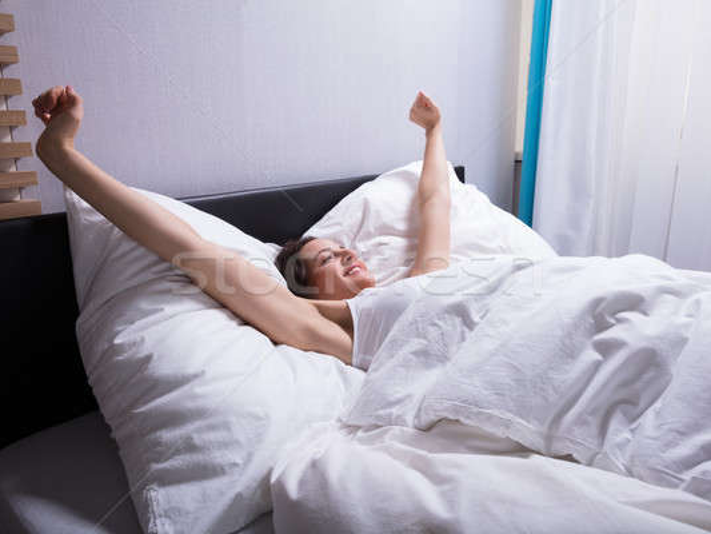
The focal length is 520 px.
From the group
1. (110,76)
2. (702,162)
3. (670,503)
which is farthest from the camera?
(702,162)

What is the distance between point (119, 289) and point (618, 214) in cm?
193

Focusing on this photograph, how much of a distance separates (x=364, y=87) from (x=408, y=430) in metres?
1.28

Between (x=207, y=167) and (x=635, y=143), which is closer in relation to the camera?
(x=207, y=167)

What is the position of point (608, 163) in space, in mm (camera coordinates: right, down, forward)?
(1026, -418, 2112)

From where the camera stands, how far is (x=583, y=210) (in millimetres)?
2188

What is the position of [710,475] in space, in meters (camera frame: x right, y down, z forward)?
(0.39, 0.23, 0.57)

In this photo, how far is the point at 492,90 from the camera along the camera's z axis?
2339mm

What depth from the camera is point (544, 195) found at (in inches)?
90.0

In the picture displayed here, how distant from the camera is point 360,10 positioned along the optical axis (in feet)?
5.47

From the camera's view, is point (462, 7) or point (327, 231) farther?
point (462, 7)

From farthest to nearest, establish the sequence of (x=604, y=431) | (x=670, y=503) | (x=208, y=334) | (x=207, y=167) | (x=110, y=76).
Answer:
(x=207, y=167) → (x=110, y=76) → (x=208, y=334) → (x=604, y=431) → (x=670, y=503)

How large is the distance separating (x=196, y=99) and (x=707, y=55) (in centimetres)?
172

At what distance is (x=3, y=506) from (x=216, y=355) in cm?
38

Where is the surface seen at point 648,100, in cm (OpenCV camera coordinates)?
(111, -63, 198)

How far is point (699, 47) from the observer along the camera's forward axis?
5.97 ft

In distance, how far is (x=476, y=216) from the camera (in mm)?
1536

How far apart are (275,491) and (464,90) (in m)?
1.90

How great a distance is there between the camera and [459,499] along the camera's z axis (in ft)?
1.88

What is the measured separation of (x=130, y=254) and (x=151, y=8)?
57 centimetres

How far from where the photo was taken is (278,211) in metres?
1.40

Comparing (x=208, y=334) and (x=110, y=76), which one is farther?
(x=110, y=76)

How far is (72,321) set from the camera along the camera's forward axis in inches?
39.6
